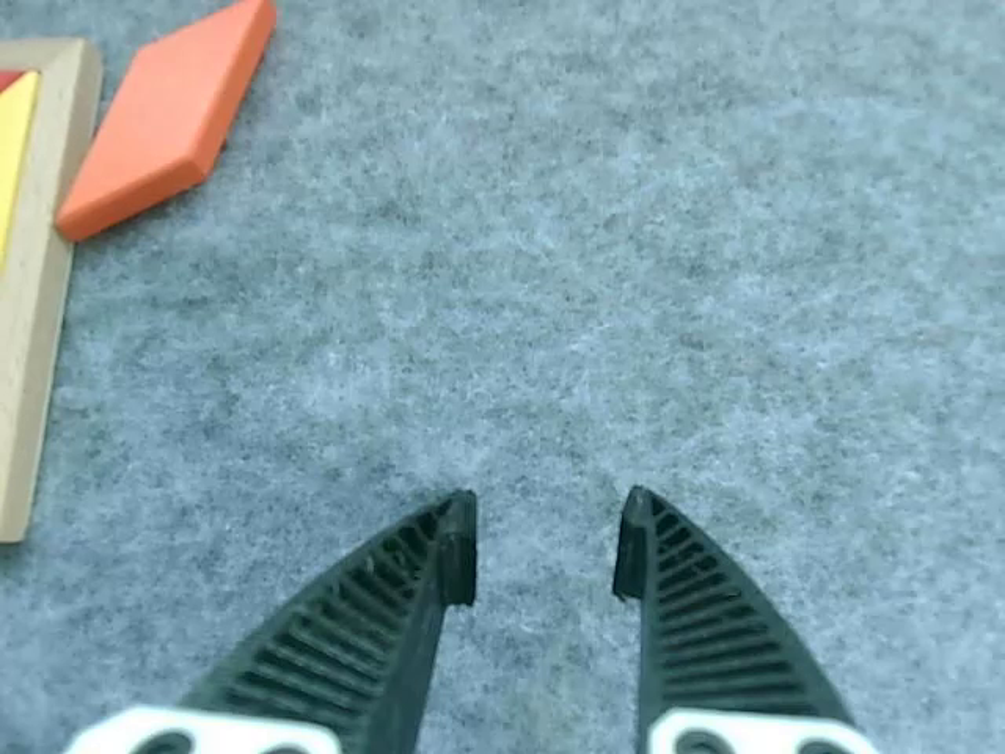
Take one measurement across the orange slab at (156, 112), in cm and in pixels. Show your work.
True size ≈ 2.7 cm
Endpoints: (117, 94), (222, 144)
Size in pixels = √((222 - 117)² + (144 - 94)²) = 116 px
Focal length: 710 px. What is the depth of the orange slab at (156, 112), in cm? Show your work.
Distance = focal length · true size / size in pixels = 710 · 2.7 / 116 = 16.5 cm
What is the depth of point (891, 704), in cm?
13.3
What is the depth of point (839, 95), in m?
0.168
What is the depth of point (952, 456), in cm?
14.4
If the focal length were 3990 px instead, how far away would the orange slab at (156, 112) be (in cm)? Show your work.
Distance = focal length · true size / size in pixels = 3990 · 2.7 / 116 = 92.9 cm
